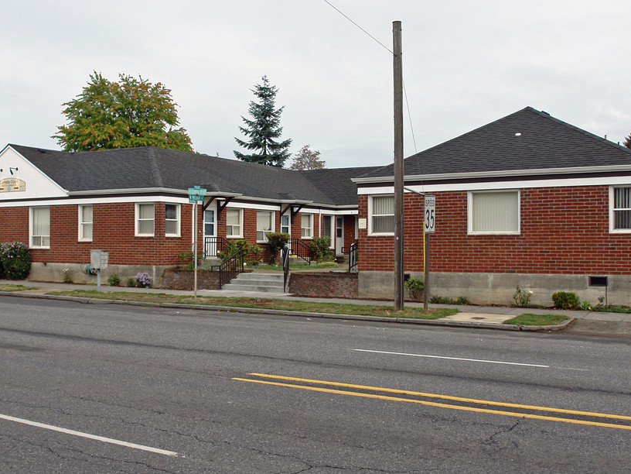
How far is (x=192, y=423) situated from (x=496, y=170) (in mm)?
15317

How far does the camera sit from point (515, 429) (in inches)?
262

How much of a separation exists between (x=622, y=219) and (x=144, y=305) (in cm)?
1353

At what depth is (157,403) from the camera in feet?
23.6

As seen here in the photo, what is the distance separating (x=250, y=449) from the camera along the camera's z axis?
5.71 metres

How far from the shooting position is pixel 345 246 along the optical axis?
35.6 metres

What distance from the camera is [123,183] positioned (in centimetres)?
2539

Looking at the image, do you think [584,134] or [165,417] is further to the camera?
[584,134]

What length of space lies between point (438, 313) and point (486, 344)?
4.61 meters

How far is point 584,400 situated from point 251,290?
52.7 ft

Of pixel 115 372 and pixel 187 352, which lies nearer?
pixel 115 372

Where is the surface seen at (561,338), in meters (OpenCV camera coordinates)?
(4.87, 2.03, 13.86)

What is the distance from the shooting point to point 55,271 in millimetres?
26523

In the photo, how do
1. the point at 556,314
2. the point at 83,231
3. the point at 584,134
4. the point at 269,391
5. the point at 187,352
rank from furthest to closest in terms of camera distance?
the point at 83,231 > the point at 584,134 > the point at 556,314 > the point at 187,352 > the point at 269,391

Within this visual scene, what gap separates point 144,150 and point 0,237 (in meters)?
7.49

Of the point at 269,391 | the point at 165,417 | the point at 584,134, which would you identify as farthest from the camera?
the point at 584,134

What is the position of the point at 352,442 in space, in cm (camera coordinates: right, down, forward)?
(32, 184, 603)

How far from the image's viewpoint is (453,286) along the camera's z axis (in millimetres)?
20384

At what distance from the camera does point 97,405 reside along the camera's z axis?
699cm

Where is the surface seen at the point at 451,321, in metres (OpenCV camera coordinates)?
(3.11, 1.96, 15.77)

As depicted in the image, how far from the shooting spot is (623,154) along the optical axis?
62.3ft

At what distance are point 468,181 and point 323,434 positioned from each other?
15.0 metres
